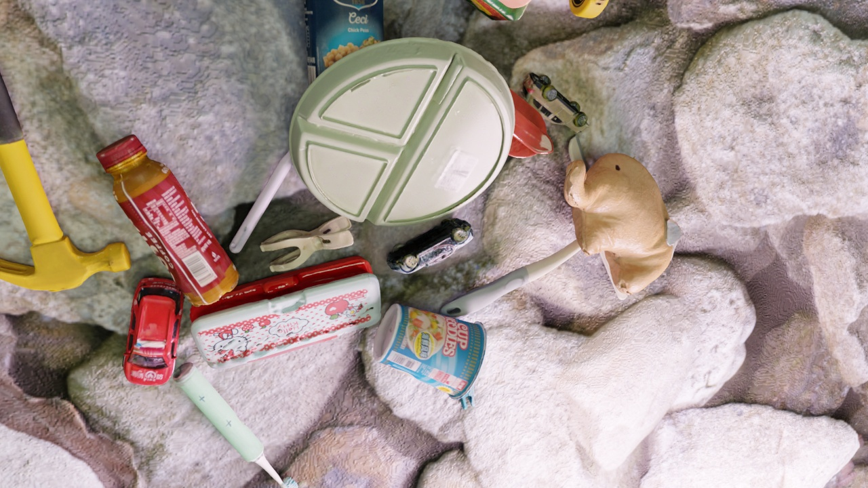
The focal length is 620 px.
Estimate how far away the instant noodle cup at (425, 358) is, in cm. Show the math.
Opposite edges: (374, 339), (481, 365)
True span ≈ 13.0 cm
Span in the image = √((481 − 374)² + (365 − 339)²) = 110 px
Depth = focal length × true span ÷ span in the image = 620 × 13.0 ÷ 110 = 73.3 cm
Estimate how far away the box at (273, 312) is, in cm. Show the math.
Opposite edges: (192, 337), (379, 286)
True span ≈ 21.1 cm
Span in the image = √((379 − 192)² + (337 − 286)²) = 194 px
Depth = focal length × true span ÷ span in the image = 620 × 21.1 ÷ 194 = 67.4 cm
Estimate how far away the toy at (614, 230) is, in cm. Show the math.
Opposite edges: (602, 155), (640, 291)
True span ≈ 16.6 cm
Span in the image = √((640 − 602)² + (291 − 155)²) = 141 px
Depth = focal length × true span ÷ span in the image = 620 × 16.6 ÷ 141 = 73.0 cm
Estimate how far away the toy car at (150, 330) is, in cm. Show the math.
Opposite edges: (162, 277), (145, 385)
True span ≈ 11.4 cm
Span in the image = √((162 − 145)² + (385 − 277)²) = 109 px
Depth = focal length × true span ÷ span in the image = 620 × 11.4 ÷ 109 = 64.8 cm
